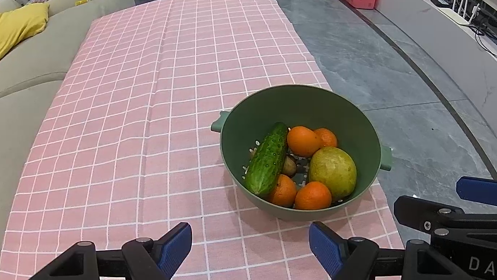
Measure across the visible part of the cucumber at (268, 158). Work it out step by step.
Real span ≈ 3.5 cm
Opposite edges: (255, 153), (283, 164)
Span in pixels = √((283 - 255)² + (164 - 153)²) = 30 px
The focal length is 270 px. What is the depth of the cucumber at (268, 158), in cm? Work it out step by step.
Distance = focal length × real span / span in pixels = 270 × 3.5 / 30 = 31.5 cm
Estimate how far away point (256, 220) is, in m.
0.338
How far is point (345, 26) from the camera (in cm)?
144.8
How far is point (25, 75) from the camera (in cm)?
61.0
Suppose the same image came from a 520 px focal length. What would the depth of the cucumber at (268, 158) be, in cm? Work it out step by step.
Distance = focal length × real span / span in pixels = 520 × 3.5 / 30 = 60.7 cm
